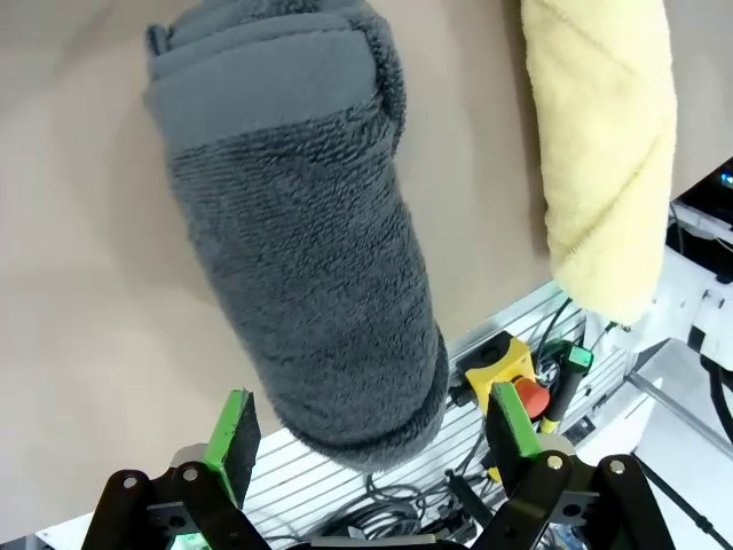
The distance from the camera to the grey towel @ x=304, y=229 comes out to 113 millimetres.
Checking the spot at pixel x=617, y=77 against the yellow towel @ x=601, y=149, the one with less depth is the spot at pixel x=617, y=77.
The spot at pixel x=355, y=136 lies at roughly 106 millimetres from the camera.
The depth at the spot at pixel x=79, y=425 is 176 millimetres.
The depth at the spot at pixel x=274, y=492 is 461 millimetres.
In the comparison between the spot at pixel x=278, y=207 and the spot at pixel x=16, y=210, the closer to the camera is the spot at pixel x=278, y=207.
